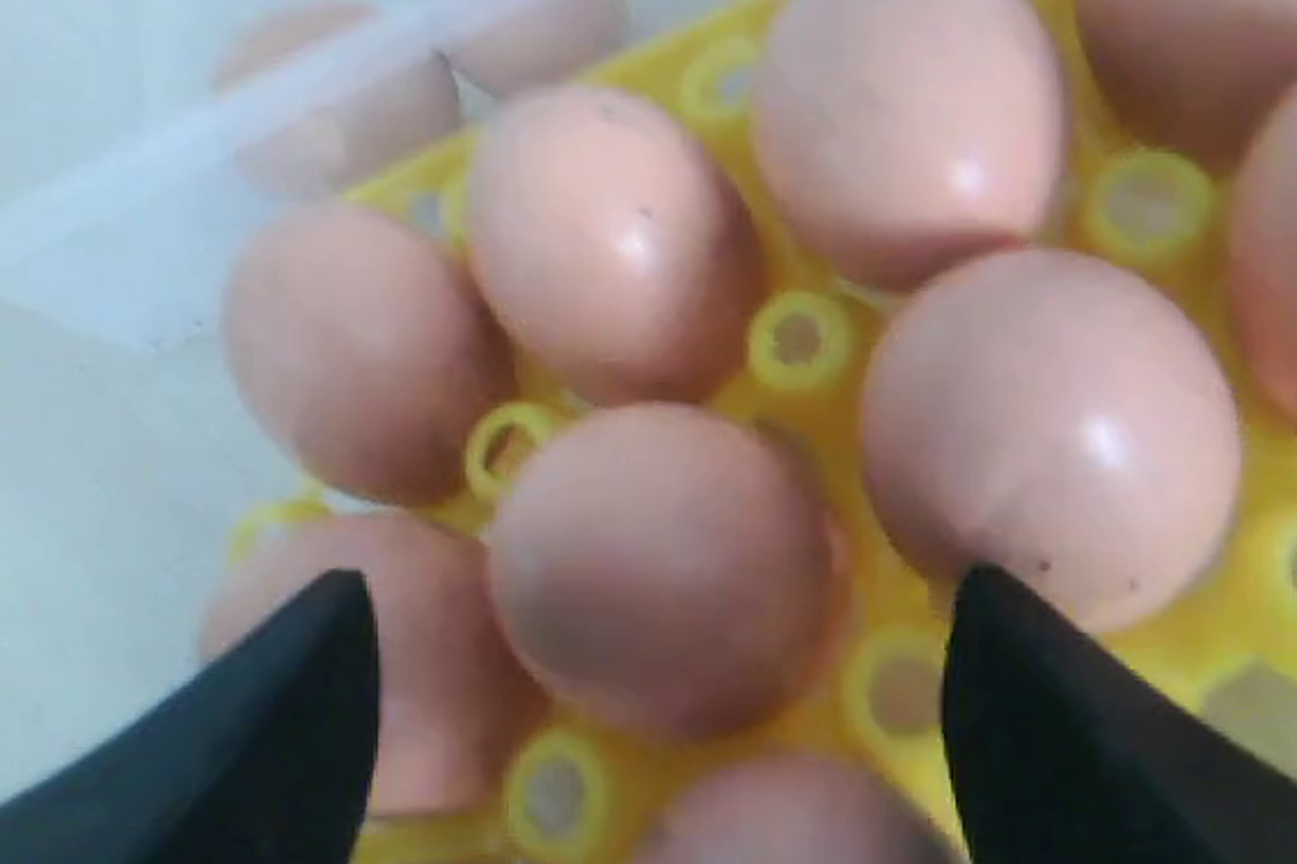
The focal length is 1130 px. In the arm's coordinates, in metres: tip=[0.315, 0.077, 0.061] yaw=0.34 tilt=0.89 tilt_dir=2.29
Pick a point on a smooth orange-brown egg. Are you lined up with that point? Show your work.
Smooth orange-brown egg: pixel (661, 569)
Spot straight below the gripper: (691, 661)
Gap right in the picture ≈ -0.002 m
Gap up in the picture ≈ 0.009 m
Picture right, in the arm's axes = (cos(yaw), sin(yaw)) = (cos(0.34), sin(0.34)) = (0.943, 0.333)
Picture up, in the arm's axes = (-sin(yaw), cos(yaw)) = (-0.333, 0.943)
Move = gap right · picture right + gap up · picture up = -0.002 · (0.943, 0.333) + 0.009 · (-0.333, 0.943) = (-0.005, 0.008) m
New position = tip + move = (0.315, 0.077) + (-0.005, 0.008) = (0.310, 0.085) m
Distance to move = √((-0.005)² + 0.008²) = 0.009 m
Lined up (within 0.02 m)? 0.009 < 0.02, so yes
